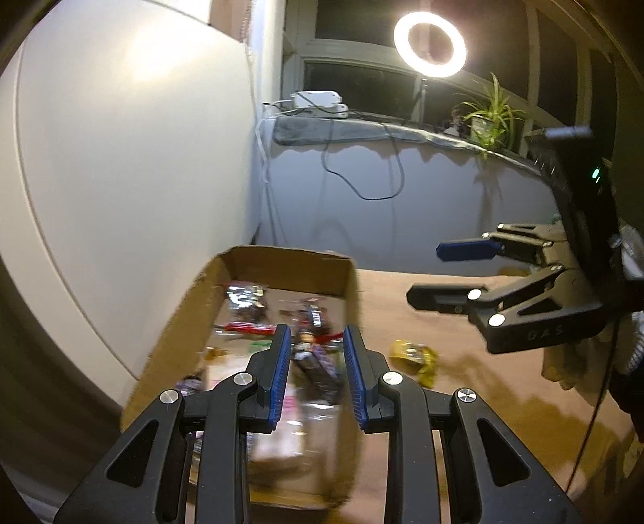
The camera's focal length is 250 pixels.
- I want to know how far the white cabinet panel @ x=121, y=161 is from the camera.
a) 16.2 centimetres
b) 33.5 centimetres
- a
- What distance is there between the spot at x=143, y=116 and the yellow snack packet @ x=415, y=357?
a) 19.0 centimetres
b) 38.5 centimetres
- b
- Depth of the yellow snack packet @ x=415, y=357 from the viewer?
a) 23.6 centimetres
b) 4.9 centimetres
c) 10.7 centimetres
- a
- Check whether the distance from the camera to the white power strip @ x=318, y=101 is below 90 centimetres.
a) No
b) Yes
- b
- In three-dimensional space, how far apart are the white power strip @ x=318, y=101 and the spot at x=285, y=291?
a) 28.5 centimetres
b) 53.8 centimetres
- b
